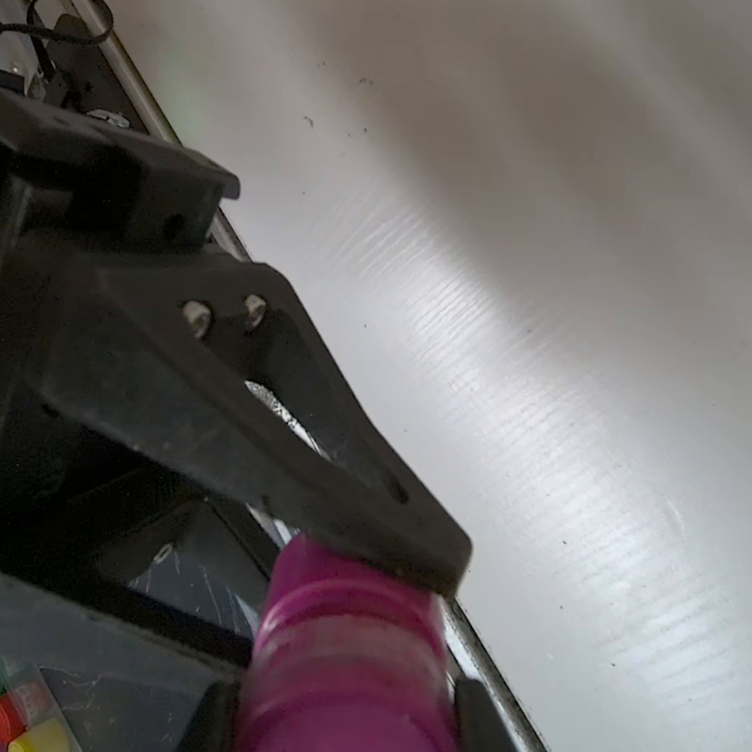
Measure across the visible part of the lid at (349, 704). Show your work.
True size ≈ 3.0 cm
Endpoints: (244, 676), (457, 734)
Apparent size = √((457 − 244)² + (734 − 676)²) = 221 px
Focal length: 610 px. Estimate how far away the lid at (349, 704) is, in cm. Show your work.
Depth = focal length × true size ÷ apparent size = 610 × 3.0 ÷ 221 = 8.3 cm
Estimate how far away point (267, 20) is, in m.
0.29
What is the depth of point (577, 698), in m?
0.25
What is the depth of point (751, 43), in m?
0.19
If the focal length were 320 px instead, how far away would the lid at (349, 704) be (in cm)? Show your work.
Depth = focal length × true size ÷ apparent size = 320 × 3.0 ÷ 221 = 4.3 cm
